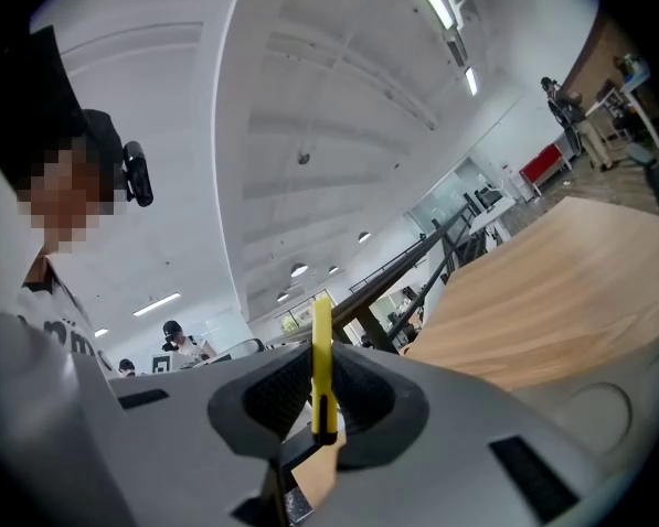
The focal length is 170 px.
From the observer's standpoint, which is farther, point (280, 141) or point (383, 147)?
point (383, 147)

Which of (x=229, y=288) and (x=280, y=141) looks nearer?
(x=280, y=141)

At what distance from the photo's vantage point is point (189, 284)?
393.5cm

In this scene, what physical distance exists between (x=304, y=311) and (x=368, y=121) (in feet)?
26.775

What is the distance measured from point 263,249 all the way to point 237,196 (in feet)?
13.009

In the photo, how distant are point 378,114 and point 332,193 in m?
2.432

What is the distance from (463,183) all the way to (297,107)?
22.024 feet

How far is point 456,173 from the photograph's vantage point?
534.7 cm

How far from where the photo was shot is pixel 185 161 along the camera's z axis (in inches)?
67.13

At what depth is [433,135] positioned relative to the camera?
405.6 cm

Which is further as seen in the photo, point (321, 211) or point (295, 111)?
point (321, 211)

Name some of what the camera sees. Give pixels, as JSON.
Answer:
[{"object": "knife", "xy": [322, 366]}]

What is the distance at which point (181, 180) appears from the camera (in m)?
1.896

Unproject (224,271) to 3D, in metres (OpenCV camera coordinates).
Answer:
(-3.109, 0.252, 4.432)

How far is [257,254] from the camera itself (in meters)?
5.026

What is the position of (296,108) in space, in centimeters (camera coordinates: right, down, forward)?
(-48.8, -241.0, 199.3)

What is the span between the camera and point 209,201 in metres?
2.574

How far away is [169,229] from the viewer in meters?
2.411
